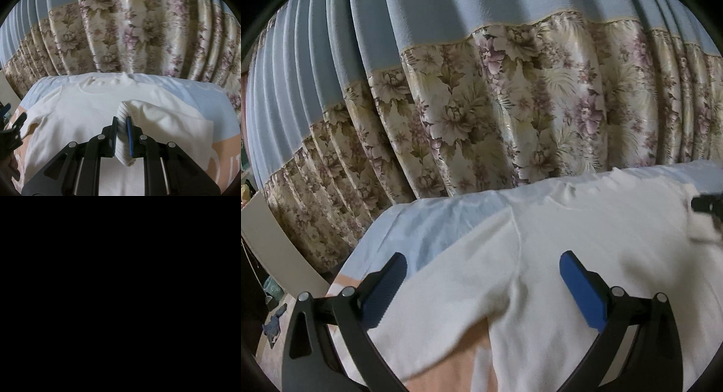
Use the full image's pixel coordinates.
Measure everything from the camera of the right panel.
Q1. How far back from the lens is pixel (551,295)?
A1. roughly 17.2 centimetres

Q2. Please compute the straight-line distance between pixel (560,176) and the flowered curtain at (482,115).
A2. roughly 34.1 centimetres

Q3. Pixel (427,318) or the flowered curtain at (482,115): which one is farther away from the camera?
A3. the flowered curtain at (482,115)

